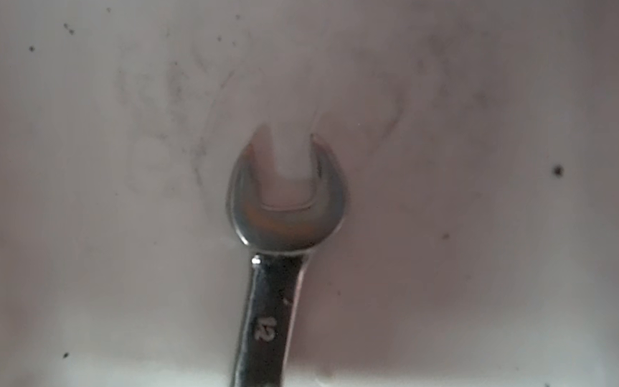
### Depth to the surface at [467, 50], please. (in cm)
The camera is 11 cm from the surface at [467, 50].

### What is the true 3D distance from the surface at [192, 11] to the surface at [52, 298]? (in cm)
Looks like 7 cm.

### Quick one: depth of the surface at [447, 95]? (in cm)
I'd say 11 cm.

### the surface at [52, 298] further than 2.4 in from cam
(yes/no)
Yes.

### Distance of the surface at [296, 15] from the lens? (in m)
The depth is 0.11 m.

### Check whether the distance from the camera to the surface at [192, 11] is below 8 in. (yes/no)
Yes.

